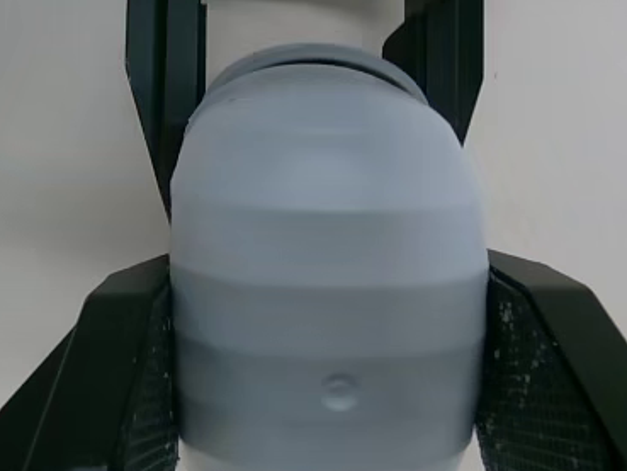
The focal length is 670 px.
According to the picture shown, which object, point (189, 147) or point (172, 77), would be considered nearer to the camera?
point (189, 147)

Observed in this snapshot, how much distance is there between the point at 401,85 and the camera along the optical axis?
137 mm

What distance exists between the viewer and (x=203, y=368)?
0.080 metres

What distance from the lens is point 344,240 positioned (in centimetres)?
7.7

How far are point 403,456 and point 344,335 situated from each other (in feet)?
0.057

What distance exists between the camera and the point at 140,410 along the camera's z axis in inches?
2.53

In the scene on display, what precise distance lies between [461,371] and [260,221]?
0.101ft

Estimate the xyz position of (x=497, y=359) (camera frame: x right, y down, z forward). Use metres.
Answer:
(0.022, 0.015, 0.084)

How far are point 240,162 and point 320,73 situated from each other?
0.020 meters

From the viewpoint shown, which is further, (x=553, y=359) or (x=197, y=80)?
(x=197, y=80)

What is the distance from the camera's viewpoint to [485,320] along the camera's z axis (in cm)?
8.6

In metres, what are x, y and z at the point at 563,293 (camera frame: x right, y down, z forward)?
(0.028, 0.006, 0.077)

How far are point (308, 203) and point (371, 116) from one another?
0.015m

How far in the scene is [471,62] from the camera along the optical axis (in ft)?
0.472

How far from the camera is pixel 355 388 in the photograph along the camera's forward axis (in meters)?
0.078

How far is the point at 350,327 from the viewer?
0.077 m

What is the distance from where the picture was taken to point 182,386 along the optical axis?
8.3cm

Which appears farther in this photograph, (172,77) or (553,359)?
(172,77)

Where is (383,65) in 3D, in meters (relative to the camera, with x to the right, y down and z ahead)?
(0.013, -0.032, 0.127)
